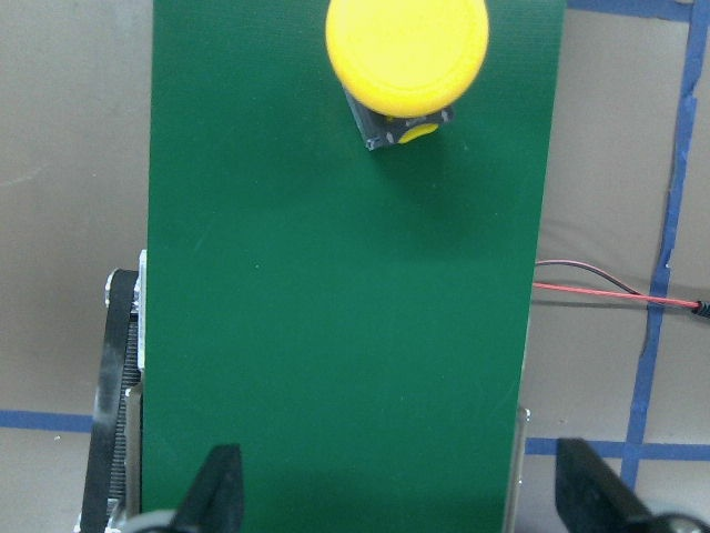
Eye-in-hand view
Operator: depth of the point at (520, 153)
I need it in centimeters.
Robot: 19.3 cm
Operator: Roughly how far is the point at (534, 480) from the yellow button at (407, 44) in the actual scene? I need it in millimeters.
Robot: 255 mm
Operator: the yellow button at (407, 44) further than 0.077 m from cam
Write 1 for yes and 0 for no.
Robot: 1
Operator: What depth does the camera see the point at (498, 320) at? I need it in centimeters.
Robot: 20.1 cm
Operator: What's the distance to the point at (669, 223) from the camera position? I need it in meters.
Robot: 0.275 m
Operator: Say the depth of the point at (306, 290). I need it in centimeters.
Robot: 19.9 cm
